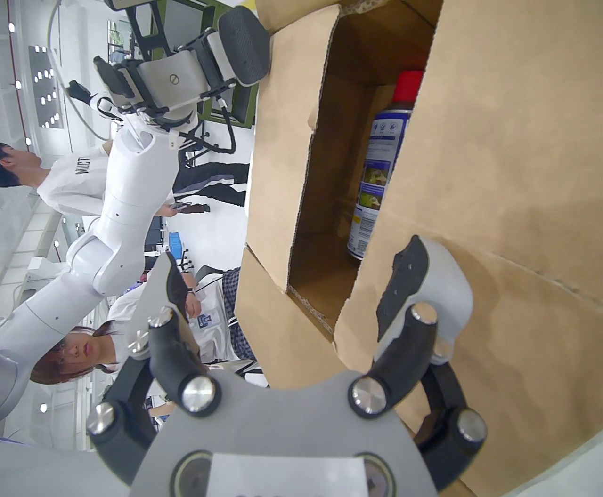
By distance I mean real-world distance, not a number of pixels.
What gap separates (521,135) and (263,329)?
0.915ft

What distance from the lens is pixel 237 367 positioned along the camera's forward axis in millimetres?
1034

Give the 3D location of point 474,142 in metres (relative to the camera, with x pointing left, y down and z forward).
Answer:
(-0.075, -0.039, 0.085)

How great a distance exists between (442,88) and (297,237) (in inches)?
10.85

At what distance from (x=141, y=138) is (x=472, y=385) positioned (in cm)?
41.9

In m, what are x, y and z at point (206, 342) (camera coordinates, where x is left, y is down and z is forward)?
(0.354, 0.434, 0.930)

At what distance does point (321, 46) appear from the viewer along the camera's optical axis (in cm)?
14.9

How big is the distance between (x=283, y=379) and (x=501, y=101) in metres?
0.28

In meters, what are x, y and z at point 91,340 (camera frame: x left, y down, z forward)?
(0.724, 0.371, 0.778)

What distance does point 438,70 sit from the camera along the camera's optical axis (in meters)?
0.09

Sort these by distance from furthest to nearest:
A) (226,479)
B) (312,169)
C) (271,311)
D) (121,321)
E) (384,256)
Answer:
(121,321) > (312,169) > (271,311) > (384,256) > (226,479)

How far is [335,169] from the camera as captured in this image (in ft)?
1.09

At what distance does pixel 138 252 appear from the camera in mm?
443

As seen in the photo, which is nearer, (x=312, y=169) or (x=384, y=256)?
(x=384, y=256)

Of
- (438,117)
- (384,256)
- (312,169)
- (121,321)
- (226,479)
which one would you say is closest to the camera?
(226,479)

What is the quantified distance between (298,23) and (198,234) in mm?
3757

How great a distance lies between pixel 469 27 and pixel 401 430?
14.3 cm

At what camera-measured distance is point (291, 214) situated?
20.7 cm

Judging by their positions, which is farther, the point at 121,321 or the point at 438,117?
the point at 121,321

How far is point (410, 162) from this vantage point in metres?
0.11

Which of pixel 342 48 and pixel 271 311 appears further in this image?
pixel 271 311

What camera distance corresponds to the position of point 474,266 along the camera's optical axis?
0.09 metres

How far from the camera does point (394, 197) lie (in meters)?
0.12
